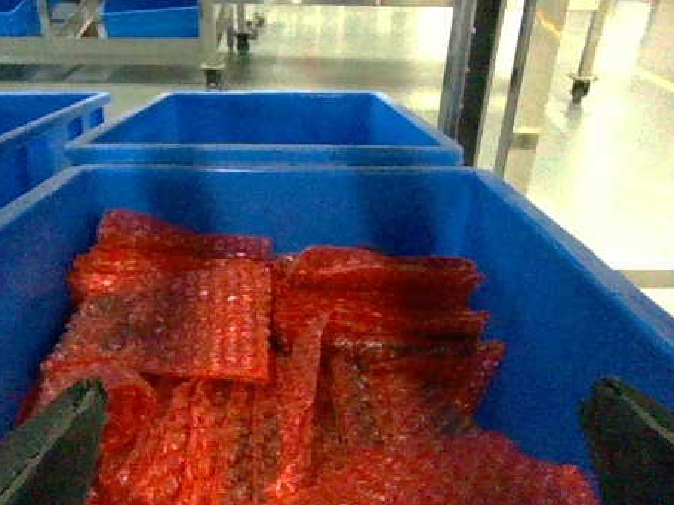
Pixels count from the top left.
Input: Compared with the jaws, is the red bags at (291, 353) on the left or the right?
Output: Left.
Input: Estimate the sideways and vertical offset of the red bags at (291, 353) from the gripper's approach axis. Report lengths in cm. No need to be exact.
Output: Left: 1 centimeter, down: 16 centimeters.
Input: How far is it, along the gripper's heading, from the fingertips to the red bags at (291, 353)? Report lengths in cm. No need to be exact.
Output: Approx. 21 centimeters.
